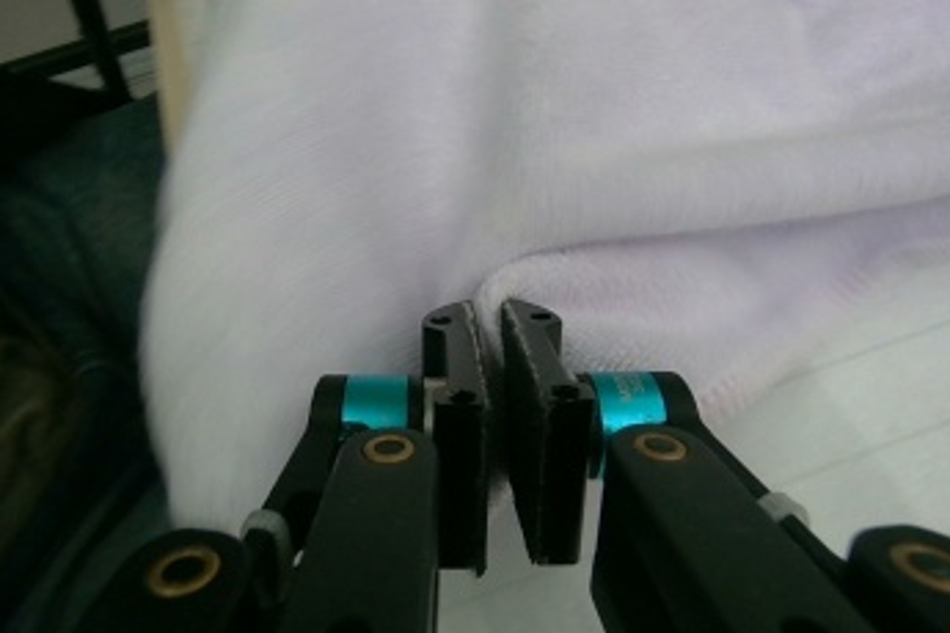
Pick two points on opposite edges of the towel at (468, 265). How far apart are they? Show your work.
True size ≈ 21.3 cm
Endpoints: (155, 265), (921, 265)
Size in pixels = 921 - 155 = 766 px
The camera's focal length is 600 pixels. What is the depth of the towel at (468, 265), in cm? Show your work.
Depth = focal length × true size / size in pixels = 600 × 21.3 / 766 = 16.7 cm
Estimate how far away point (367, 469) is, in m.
0.07
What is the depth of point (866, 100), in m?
0.18
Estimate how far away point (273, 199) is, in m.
0.16
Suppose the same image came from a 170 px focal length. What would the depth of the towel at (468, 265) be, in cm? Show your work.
Depth = focal length × true size / size in pixels = 170 × 21.3 / 766 = 4.7 cm
